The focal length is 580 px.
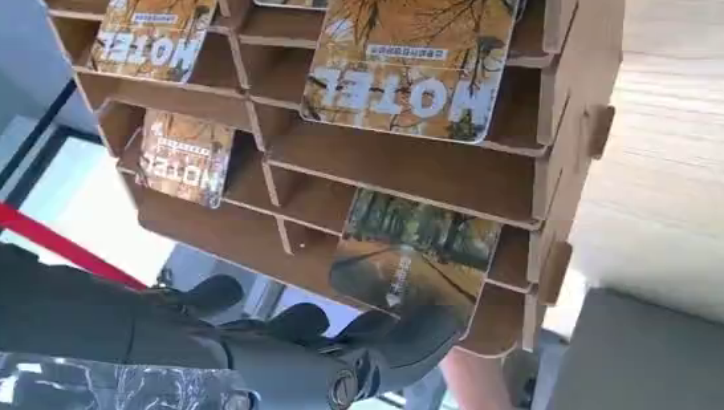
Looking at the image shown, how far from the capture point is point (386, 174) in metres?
0.182

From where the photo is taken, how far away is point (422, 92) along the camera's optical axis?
0.141 metres

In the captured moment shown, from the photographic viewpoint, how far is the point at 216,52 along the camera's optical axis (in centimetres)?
19.9

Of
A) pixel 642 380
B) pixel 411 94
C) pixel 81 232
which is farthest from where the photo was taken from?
pixel 81 232

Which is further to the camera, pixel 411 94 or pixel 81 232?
pixel 81 232

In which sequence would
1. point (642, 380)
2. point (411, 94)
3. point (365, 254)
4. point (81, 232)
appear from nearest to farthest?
point (411, 94), point (365, 254), point (642, 380), point (81, 232)

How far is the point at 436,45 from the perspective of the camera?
14.1cm

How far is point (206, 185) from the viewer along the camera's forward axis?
0.757 feet

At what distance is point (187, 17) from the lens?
17.7 cm

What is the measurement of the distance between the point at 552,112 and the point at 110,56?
144mm

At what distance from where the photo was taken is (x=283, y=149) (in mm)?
199

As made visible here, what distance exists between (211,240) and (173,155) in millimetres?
40

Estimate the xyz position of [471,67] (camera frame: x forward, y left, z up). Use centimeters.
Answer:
(13.7, -2.5, 3.3)

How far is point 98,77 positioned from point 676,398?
39.0 centimetres

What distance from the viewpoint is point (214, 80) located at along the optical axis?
19.3 centimetres

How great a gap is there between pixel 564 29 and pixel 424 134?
3.8 centimetres

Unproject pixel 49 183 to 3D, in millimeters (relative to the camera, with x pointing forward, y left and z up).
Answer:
(3038, 1732, 116)

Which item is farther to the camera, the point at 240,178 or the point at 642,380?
the point at 642,380

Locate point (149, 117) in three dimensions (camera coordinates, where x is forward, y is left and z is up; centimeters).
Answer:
(24.6, 9.5, 3.9)

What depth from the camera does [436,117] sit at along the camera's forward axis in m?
0.138

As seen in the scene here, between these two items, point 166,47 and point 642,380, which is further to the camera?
point 642,380

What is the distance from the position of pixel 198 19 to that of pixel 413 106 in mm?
80
